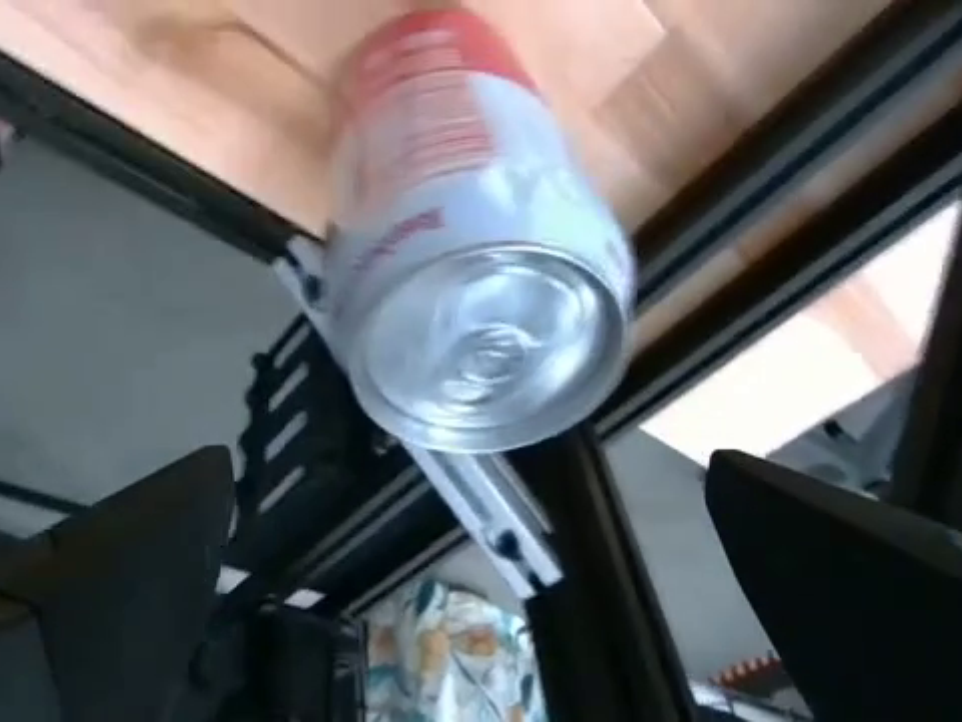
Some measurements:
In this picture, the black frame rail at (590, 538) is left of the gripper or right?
From what I can see, right.
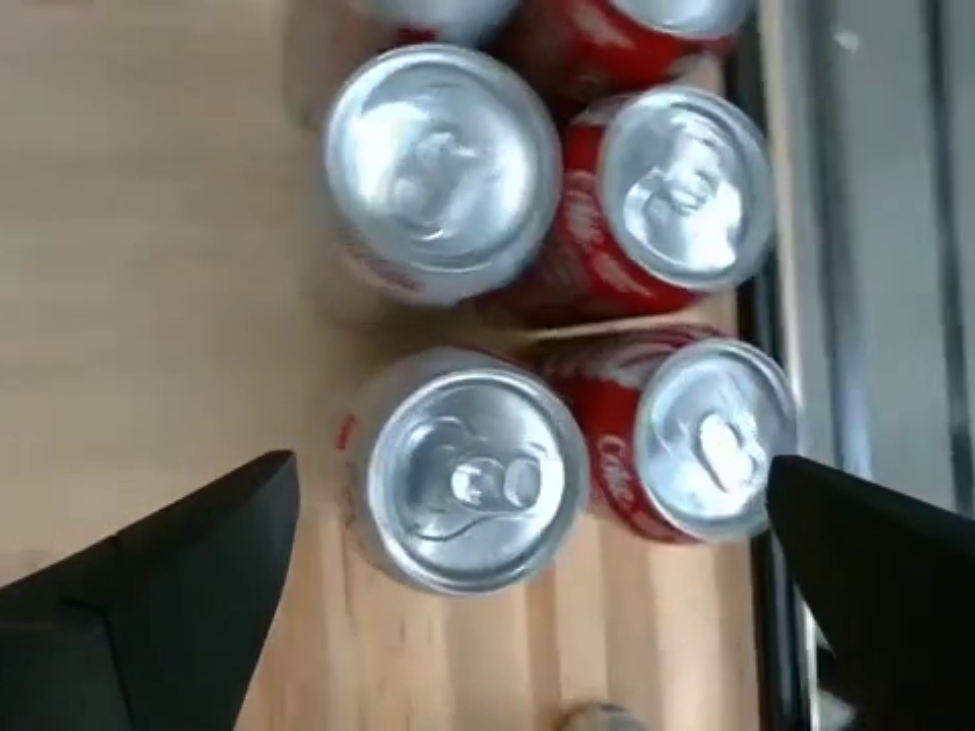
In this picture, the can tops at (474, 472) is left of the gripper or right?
From what I can see, left.
